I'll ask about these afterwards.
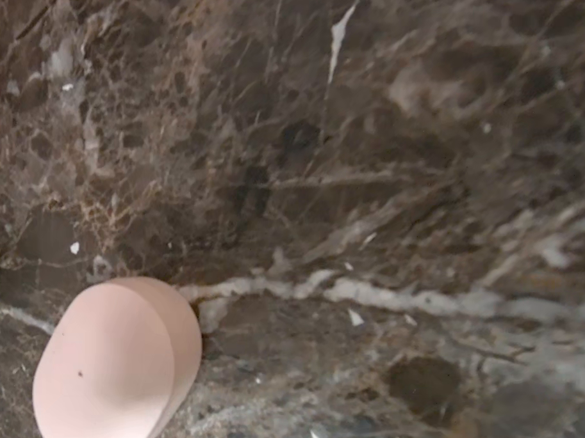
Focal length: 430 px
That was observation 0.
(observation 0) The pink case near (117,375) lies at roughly 4 in from the camera.
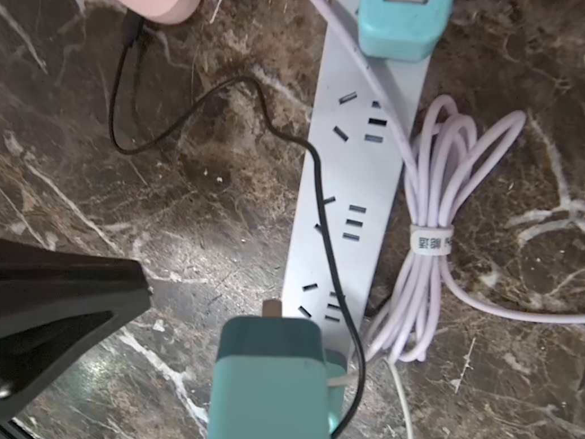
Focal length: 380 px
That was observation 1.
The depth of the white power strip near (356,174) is 7 in.
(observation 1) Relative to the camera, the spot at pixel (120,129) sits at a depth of 9 in.
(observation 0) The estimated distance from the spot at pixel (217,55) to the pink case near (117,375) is 4 in.
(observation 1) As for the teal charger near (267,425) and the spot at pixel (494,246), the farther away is the spot at pixel (494,246).
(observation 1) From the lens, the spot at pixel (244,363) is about 3 in away.
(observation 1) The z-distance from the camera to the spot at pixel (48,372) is 6 in.
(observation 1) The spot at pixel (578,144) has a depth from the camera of 7 in.
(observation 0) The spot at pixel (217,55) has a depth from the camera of 5 in.
